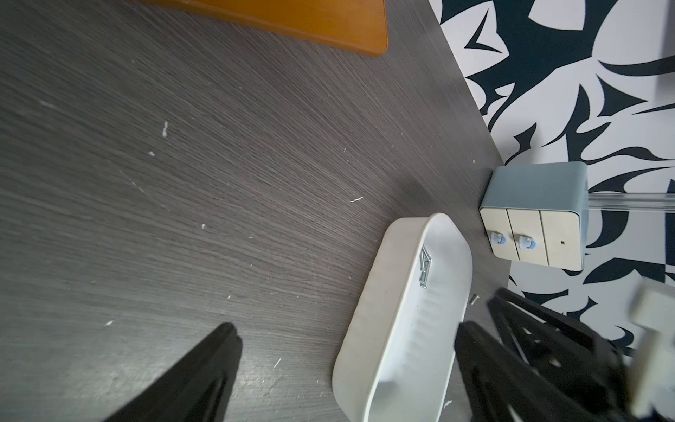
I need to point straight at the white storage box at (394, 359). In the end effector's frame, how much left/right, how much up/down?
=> 7.9 centimeters to the right; 25.3 centimeters down
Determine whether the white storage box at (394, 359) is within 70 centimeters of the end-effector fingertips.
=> Yep
